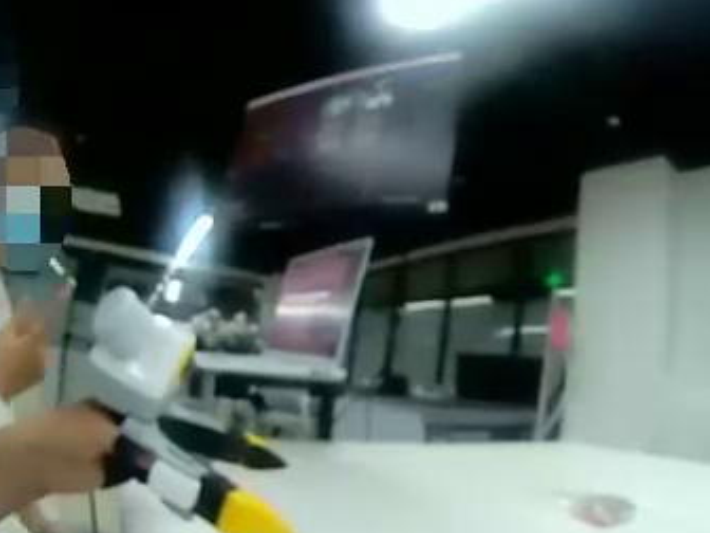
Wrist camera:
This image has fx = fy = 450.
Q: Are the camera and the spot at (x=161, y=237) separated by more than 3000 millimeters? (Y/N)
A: Y
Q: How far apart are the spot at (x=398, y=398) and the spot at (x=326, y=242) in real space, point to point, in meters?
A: 1.864
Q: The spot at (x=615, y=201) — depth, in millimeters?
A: 2710
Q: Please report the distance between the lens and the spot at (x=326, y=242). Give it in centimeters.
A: 100.0
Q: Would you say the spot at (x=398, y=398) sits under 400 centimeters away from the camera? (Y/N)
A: Y
